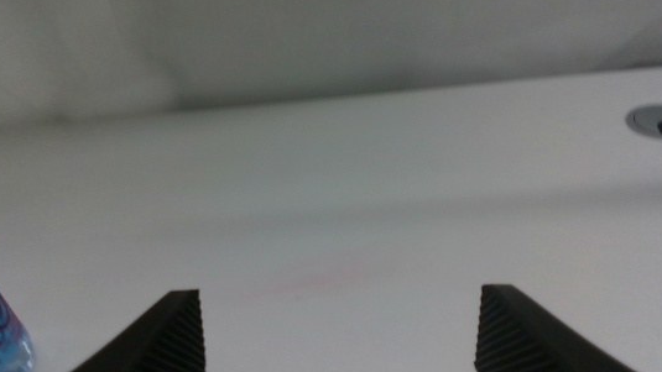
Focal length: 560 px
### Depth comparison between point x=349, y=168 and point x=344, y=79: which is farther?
Between point x=344, y=79 and point x=349, y=168, the one that lies farther from the camera is point x=344, y=79.

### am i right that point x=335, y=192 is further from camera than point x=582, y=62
Nope.

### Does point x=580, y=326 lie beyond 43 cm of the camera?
Nope.

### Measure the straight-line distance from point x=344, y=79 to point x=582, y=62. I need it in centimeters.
The vector from point x=344, y=79 to point x=582, y=62 has a length of 23.8 cm.

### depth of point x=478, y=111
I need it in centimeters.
Point x=478, y=111 appears at a camera distance of 53.7 cm.

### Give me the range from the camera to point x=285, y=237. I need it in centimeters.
The camera is separated from point x=285, y=237 by 42.1 cm.

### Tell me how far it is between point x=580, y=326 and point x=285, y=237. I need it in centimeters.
The direct distance between point x=580, y=326 and point x=285, y=237 works out to 20.6 cm.

